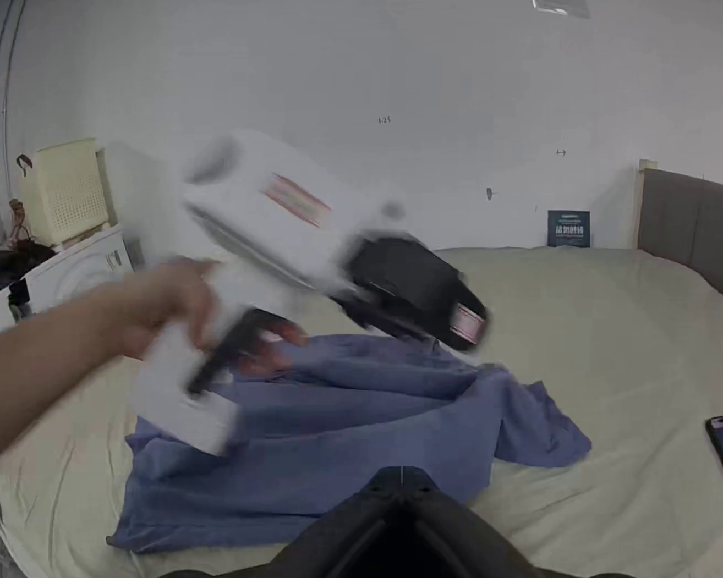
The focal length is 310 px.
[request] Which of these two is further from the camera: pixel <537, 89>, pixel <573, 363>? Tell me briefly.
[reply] My answer is pixel <537, 89>.
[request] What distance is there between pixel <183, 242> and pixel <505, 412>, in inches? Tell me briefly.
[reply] approx 57.0 in
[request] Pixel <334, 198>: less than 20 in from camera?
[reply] Yes.
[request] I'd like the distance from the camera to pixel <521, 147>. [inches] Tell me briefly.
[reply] Maybe 36.3 in.
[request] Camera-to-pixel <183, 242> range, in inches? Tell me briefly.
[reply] 51.2 in.
